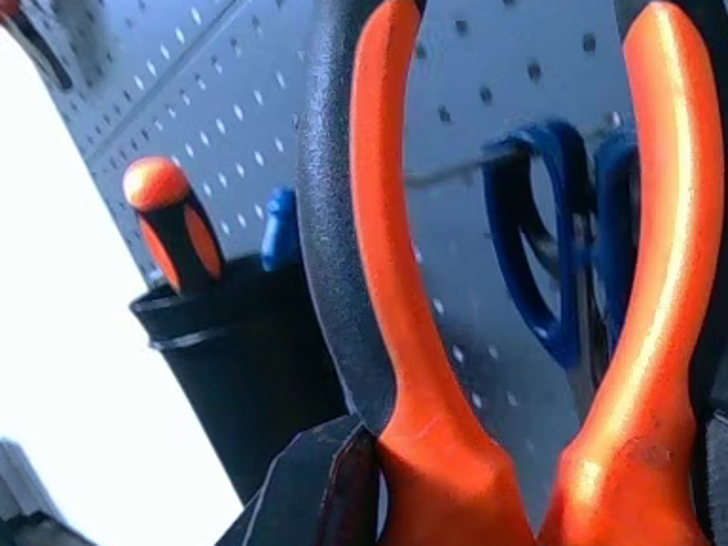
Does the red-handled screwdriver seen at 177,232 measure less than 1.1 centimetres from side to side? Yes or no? no
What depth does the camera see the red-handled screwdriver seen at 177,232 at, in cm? Seen from the camera, the red-handled screwdriver seen at 177,232 lies at a depth of 29 centimetres.
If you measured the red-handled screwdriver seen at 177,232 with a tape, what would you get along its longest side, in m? The longest visible dimension of the red-handled screwdriver seen at 177,232 is 0.05 metres.
